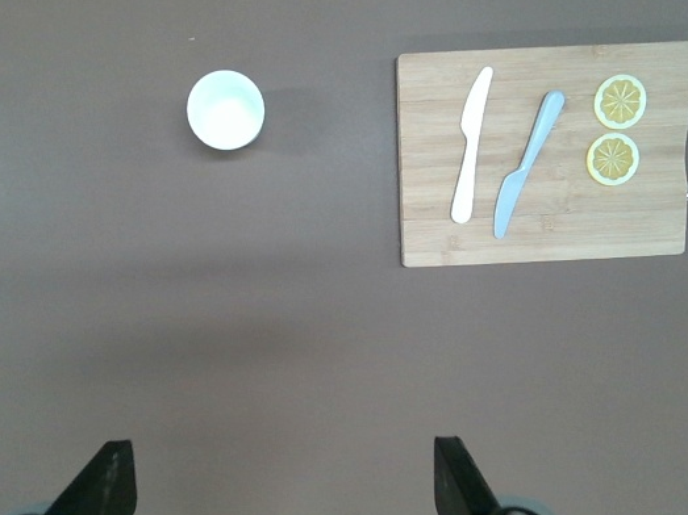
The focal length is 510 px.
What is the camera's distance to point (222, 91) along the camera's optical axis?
0.509 meters

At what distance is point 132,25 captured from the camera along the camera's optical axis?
55.7cm

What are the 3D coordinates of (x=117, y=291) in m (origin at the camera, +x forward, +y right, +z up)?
(0.591, -0.269, -0.040)

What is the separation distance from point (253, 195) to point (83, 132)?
0.680 feet

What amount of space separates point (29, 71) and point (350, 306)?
0.456m

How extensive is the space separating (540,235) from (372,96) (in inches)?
9.85

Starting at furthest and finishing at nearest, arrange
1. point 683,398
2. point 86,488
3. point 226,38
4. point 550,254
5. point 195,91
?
1. point 683,398
2. point 550,254
3. point 226,38
4. point 195,91
5. point 86,488

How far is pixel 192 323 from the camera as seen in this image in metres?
0.601

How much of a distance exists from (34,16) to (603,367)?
30.74 inches

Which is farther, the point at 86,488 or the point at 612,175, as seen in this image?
the point at 612,175

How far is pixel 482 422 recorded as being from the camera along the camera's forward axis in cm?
63.4

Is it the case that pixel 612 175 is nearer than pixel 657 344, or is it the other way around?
pixel 612 175

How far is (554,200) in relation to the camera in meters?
0.594

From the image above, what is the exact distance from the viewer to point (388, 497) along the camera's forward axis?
64.0cm

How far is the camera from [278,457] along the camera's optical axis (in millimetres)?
626

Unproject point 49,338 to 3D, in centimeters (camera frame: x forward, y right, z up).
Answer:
(59.3, -35.6, -9.8)

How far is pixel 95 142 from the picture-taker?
1.870 ft

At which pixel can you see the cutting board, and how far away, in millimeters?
[545,156], 586 millimeters
